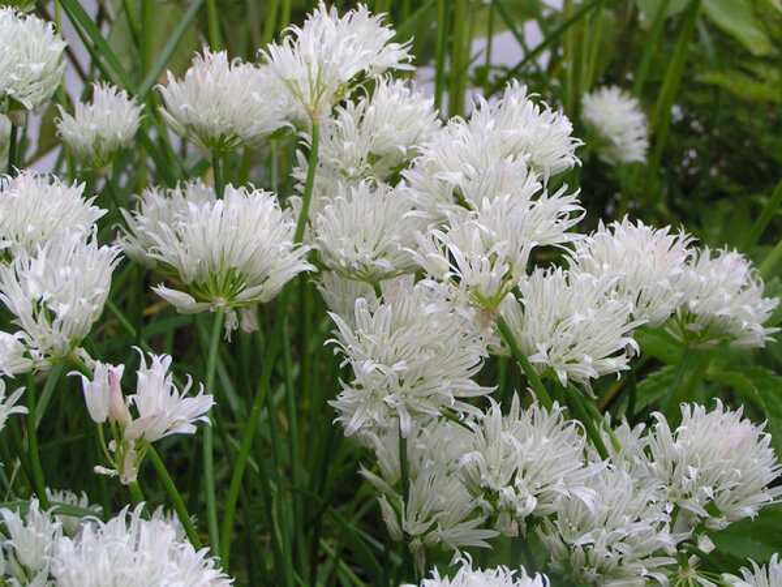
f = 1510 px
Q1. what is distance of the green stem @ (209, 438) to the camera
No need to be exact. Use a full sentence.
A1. From where the picture was taken, the green stem @ (209, 438) is about 0.39 m away.

